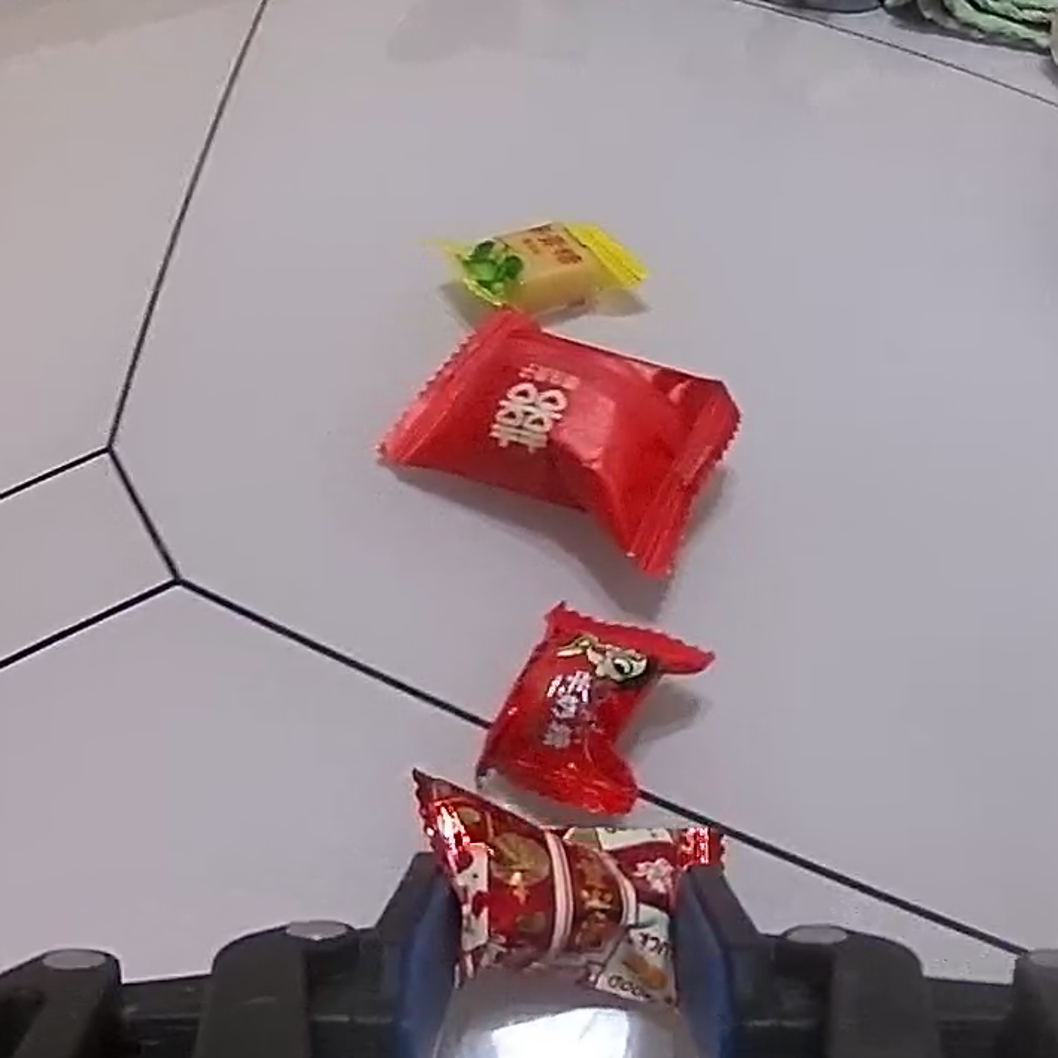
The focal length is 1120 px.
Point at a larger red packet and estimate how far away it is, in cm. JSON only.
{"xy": [563, 440], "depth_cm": 21.3}
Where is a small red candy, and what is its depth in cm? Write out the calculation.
Location: (593, 709)
Edge pixels: (543, 802), (635, 626)
Span in the image = sqrt((635 - 543)^2 + (802 - 626)^2) = 199 px
Real span: about 3.5 cm
Distance from the camera = focal length * real span / span in the image = 1120 * 3.5 / 199 = 19.7 cm
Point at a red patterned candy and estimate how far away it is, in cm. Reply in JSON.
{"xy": [563, 888], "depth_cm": 15.0}
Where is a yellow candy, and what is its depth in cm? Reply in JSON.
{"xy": [540, 269], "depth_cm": 26.3}
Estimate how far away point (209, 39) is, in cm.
37.3
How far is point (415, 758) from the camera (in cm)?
19.5
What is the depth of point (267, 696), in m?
0.201
